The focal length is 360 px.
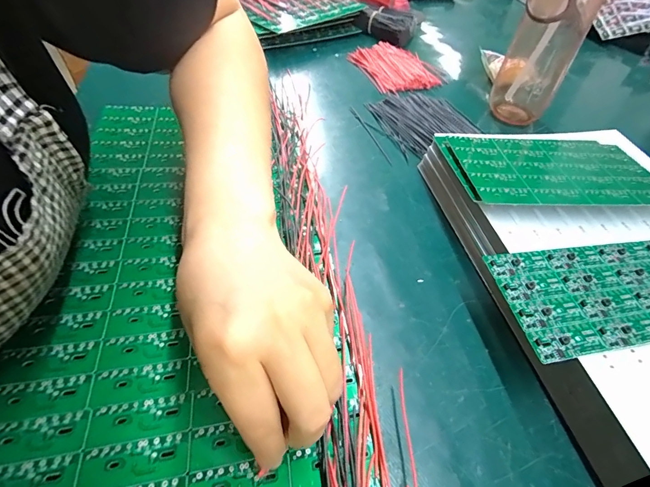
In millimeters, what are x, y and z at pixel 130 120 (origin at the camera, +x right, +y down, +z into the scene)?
(-186, -120, 380)

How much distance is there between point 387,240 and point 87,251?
220mm

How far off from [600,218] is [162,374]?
353mm

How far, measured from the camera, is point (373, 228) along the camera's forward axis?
31.3 centimetres

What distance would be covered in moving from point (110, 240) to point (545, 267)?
313 millimetres

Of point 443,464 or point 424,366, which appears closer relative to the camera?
point 443,464

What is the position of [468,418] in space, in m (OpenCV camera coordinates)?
(0.088, 0.107, 0.214)

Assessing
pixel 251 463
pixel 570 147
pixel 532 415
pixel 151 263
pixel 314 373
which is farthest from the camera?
pixel 570 147

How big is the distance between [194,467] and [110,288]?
12.8cm

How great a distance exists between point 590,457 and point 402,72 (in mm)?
484

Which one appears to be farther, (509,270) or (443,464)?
(509,270)

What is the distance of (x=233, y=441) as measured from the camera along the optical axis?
0.651ft

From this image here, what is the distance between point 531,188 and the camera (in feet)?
0.93

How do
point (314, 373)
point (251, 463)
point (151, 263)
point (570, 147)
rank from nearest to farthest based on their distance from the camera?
1. point (314, 373)
2. point (251, 463)
3. point (151, 263)
4. point (570, 147)

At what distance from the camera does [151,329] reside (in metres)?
0.24

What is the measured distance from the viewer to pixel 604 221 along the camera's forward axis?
0.29m

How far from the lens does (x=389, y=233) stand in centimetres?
31.2

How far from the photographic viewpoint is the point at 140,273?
265 mm

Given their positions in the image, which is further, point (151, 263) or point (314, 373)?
point (151, 263)

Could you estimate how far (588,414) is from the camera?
0.637 ft

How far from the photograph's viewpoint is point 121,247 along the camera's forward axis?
0.914 ft

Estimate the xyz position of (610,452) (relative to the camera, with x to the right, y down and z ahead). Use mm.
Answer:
(157, 115, 183)

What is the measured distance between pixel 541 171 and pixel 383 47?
355 mm
